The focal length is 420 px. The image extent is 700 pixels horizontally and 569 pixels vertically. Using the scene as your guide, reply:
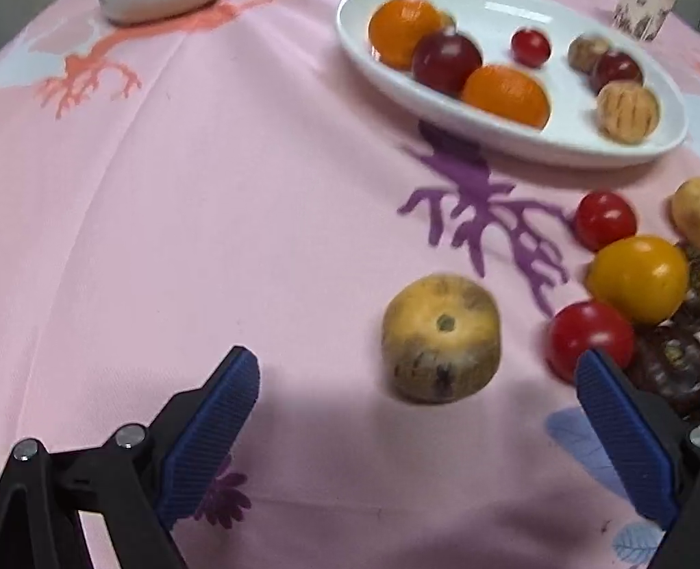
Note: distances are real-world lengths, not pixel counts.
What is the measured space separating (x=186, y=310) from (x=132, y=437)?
7.6 centimetres

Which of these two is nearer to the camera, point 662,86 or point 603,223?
point 603,223

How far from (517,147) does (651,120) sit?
0.10 m

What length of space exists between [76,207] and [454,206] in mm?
178

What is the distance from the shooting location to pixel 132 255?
0.518 ft

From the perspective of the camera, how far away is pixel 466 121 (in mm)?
172

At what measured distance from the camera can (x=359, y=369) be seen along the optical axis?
0.464ft

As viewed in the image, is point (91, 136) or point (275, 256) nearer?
point (275, 256)

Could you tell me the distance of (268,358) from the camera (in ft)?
0.46

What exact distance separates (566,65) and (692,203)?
0.16 meters

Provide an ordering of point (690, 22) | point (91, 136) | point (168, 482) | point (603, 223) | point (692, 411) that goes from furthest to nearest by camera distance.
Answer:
point (690, 22), point (91, 136), point (603, 223), point (692, 411), point (168, 482)

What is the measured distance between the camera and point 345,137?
0.20 metres

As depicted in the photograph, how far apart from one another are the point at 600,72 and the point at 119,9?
1.291ft

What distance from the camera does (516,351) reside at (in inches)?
5.73

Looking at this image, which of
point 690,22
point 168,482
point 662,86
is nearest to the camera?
point 168,482

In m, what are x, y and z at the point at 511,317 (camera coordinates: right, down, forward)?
(0.061, 0.014, 0.153)

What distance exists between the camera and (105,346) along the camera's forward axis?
0.14m

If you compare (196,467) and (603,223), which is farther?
(603,223)

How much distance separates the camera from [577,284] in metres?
0.16

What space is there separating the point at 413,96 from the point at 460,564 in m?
0.19

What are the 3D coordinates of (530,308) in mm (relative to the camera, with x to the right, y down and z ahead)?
(70, 10, 155)

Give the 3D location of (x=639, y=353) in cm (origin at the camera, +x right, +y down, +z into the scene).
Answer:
(10.4, 2.9, 12.7)

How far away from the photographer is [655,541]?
101mm
